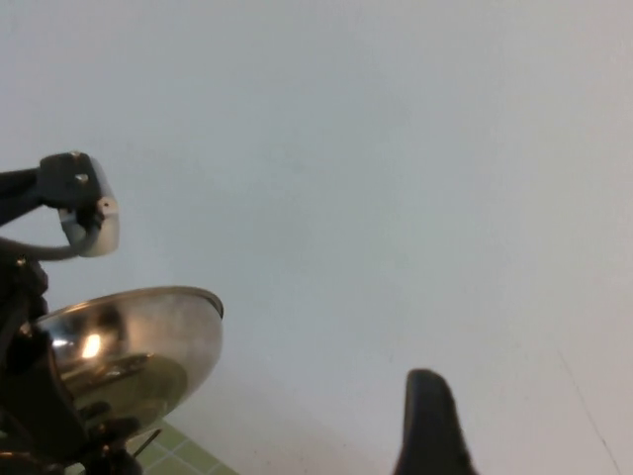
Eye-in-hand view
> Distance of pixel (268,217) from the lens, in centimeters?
It's roughly 52.2cm from the lens.
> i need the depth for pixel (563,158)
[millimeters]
Maybe 385mm.
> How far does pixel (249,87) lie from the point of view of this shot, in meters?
Roughly 0.497m from the viewpoint.
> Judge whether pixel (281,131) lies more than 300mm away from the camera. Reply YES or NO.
YES
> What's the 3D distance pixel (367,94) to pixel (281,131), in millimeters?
I'd say 83mm.
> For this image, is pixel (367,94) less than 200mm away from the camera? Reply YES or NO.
NO
